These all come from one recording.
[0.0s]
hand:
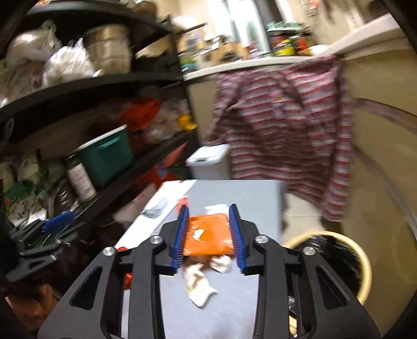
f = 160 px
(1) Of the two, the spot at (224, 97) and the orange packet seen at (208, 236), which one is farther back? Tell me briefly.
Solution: The spot at (224, 97) is the farther one.
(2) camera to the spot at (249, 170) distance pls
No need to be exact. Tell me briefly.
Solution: About 100 cm.
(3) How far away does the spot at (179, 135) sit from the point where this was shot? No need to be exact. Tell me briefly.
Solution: 91 cm or so.
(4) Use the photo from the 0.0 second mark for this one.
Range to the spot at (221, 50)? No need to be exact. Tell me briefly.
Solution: Depth: 104 cm.
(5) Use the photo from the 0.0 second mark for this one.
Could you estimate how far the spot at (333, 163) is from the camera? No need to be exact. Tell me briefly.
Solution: About 54 cm from the camera.
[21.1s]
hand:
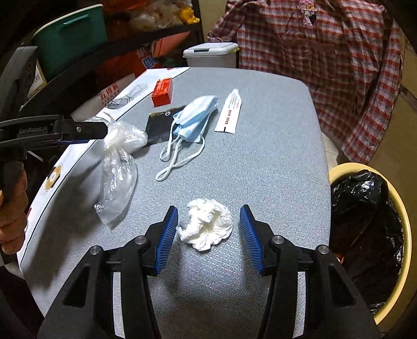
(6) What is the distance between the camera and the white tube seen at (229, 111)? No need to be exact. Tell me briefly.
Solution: Around 24 cm.
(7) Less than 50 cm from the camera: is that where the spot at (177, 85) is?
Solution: Yes
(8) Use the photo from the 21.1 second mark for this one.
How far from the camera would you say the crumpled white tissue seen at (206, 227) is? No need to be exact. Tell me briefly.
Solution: Close to 13 cm.
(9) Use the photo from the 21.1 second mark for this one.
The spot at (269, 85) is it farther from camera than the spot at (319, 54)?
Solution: No
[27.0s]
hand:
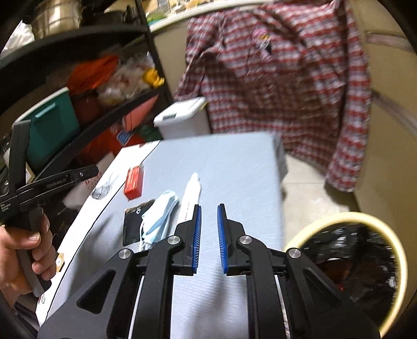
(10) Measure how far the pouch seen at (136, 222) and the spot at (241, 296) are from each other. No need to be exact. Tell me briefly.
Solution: They're about 22 cm apart.
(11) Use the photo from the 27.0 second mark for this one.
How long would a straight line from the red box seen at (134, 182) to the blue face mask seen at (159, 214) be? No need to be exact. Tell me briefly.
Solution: About 13 cm apart.
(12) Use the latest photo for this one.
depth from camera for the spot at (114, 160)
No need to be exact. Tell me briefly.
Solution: Approximately 47 cm.
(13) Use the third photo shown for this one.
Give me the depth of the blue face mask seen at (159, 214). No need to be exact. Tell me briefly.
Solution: The camera is 23 cm from the blue face mask seen at (159, 214).
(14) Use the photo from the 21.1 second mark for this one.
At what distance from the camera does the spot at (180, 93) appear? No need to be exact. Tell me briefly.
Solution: 31 cm.
